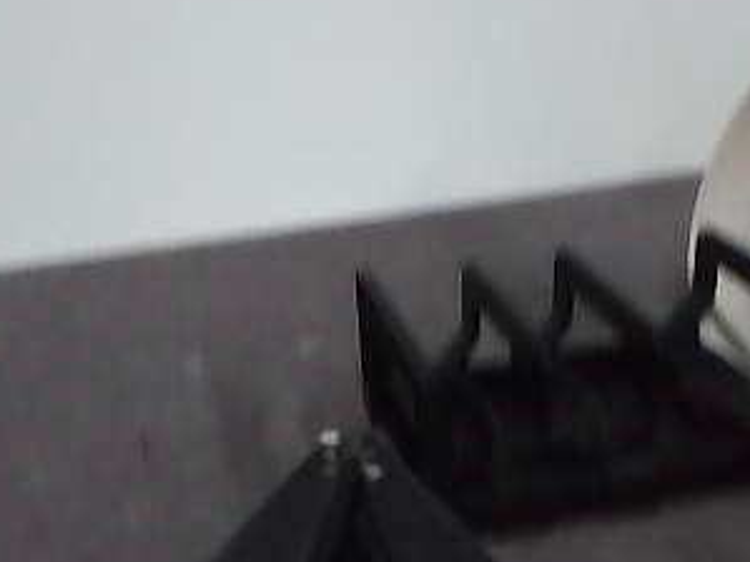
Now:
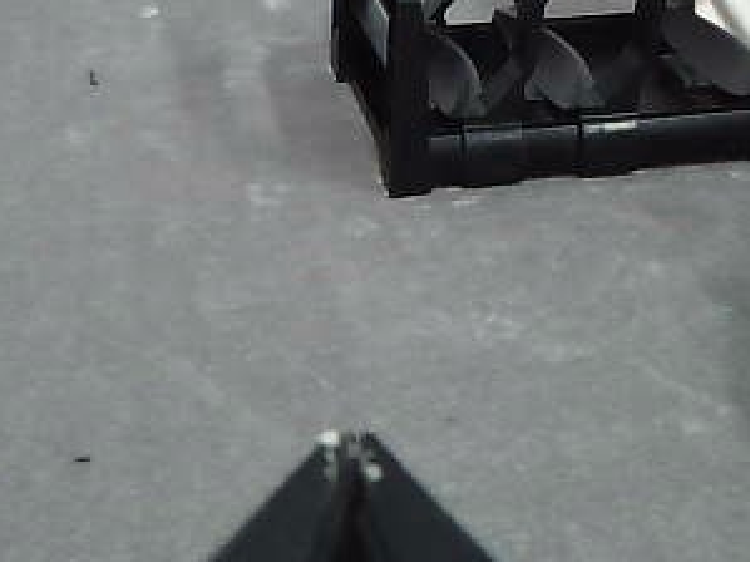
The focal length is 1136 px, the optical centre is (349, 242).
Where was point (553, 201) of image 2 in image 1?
[584, 551]
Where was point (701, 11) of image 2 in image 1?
[704, 334]
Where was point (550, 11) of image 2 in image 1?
[565, 345]
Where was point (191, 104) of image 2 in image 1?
[237, 466]
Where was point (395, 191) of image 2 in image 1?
hidden
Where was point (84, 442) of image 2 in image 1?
out of view
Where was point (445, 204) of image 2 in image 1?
hidden
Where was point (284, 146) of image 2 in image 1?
hidden
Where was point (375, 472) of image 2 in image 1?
on the gripper
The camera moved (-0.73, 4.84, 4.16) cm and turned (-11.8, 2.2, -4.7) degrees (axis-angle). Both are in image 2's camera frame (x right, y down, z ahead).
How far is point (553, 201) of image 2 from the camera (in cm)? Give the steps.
Same point in image 1: (584, 551)
Lens distortion: small
Corrected for the turn = (584, 551) rotated by (11.8, -2.2, 4.7) degrees = (516, 324)
Parallax in y = 324 - 201 = 123 px
Pixels from centre = 324 - 242 = 82 px
Depth = (focal length * move down - pixels from centre * move ahead) / parallax = (1136 * 4.84 - 82 * 4.16) / 123 = (5498.24 - 341.12) / 123 = 5157.12 / 123 = 41.9 cm
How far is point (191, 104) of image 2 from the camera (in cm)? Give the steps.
Same point in image 1: (237, 466)
Lens distortion: small
Corrected for the turn = (237, 466) rotated by (11.8, -2.2, 4.7) degrees = (187, 218)
Parallax in y = 218 - 104 = 114 px
Pixels from centre = 218 - 242 = -24 px
Depth = (focal length * move down - pixels from centre * move ahead) / parallax = (1136 * 4.84 - (-24) * 4.16) / 114 = (5498.24 - (-99.84)) / 114 = 5598.08 / 114 = 49.1 cm
